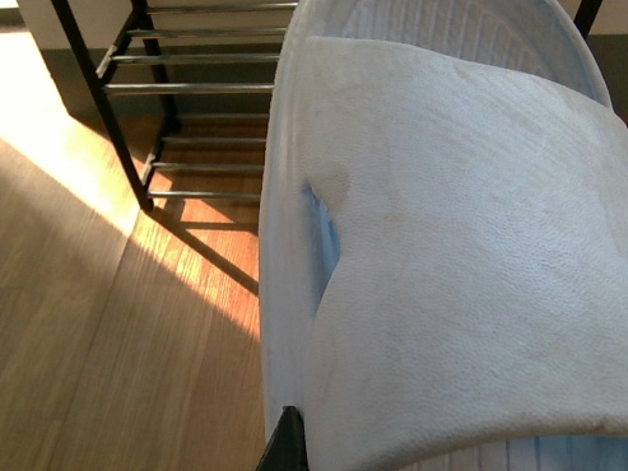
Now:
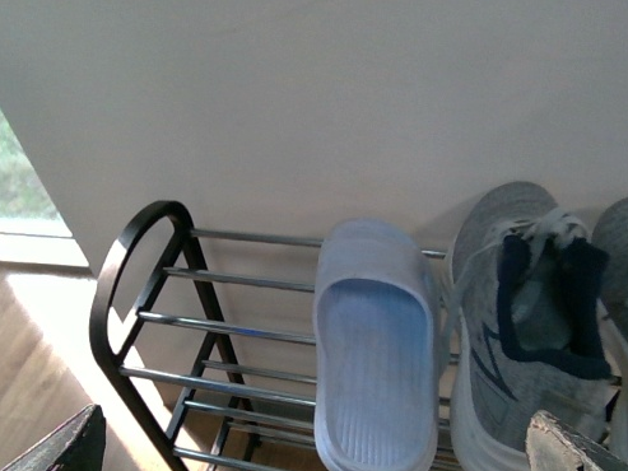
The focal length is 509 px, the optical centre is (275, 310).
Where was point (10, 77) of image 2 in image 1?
out of view
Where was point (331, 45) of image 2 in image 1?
out of view
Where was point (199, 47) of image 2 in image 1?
out of view
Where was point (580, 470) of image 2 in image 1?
on the gripper
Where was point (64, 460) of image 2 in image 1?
on the gripper
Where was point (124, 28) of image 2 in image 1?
out of view
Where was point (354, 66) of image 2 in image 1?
out of view
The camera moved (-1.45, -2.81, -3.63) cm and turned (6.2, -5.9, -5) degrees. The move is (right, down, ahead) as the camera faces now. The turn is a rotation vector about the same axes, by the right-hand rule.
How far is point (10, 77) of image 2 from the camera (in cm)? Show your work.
Same point in image 1: out of view, so can't triangulate
Estimated depth: about 48.7 cm
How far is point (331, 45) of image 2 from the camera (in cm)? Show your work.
Same point in image 1: out of view, so can't triangulate
Estimated depth: about 38.8 cm
